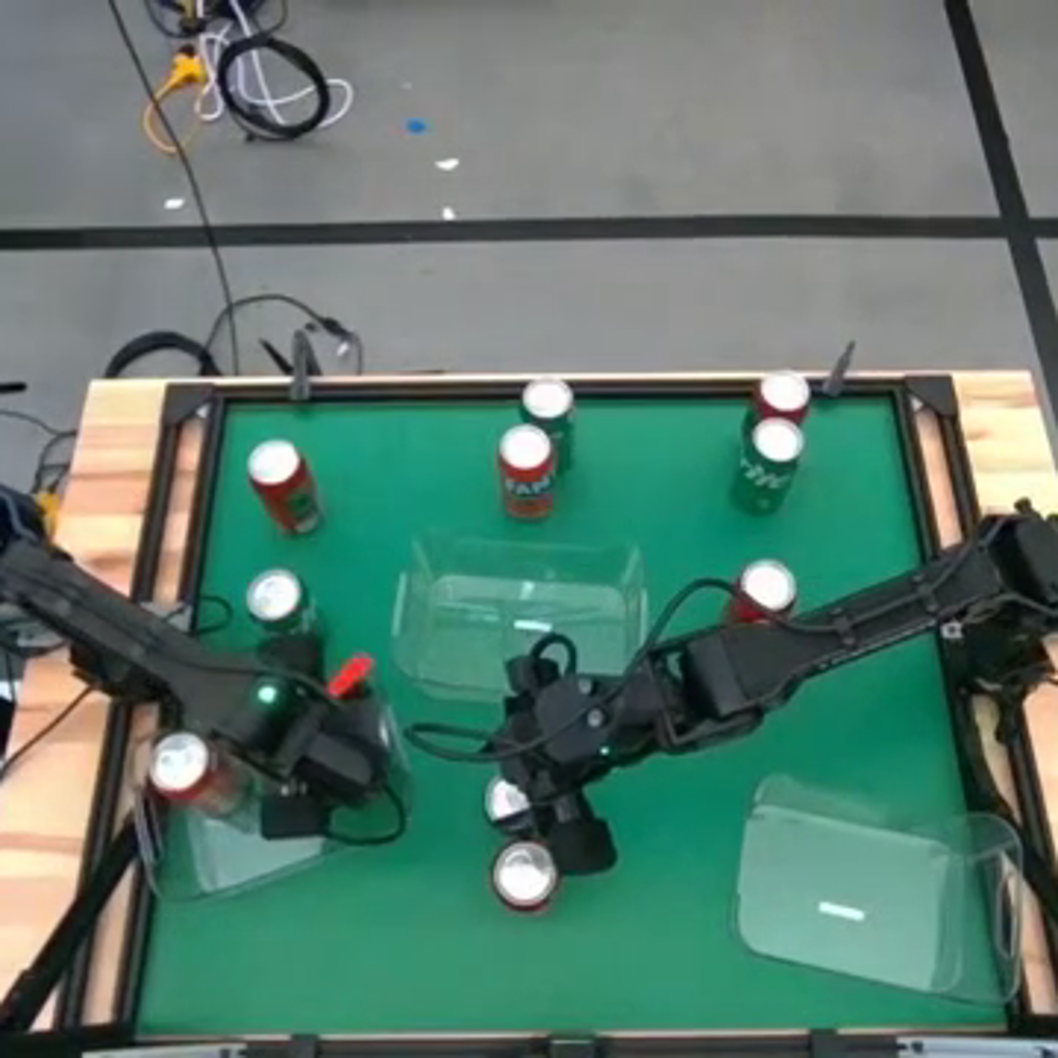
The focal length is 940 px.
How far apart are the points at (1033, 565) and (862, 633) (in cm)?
14.0
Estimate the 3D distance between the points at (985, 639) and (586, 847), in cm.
45.2
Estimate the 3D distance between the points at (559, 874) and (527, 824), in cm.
5.9
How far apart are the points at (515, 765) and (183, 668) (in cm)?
25.5
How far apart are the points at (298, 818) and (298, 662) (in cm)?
14.1
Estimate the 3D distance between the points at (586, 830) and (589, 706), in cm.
14.4
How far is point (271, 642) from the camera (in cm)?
88.9
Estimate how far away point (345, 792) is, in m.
0.749
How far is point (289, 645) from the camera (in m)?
0.888
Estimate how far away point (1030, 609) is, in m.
0.649
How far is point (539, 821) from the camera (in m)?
0.751
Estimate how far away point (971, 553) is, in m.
0.649
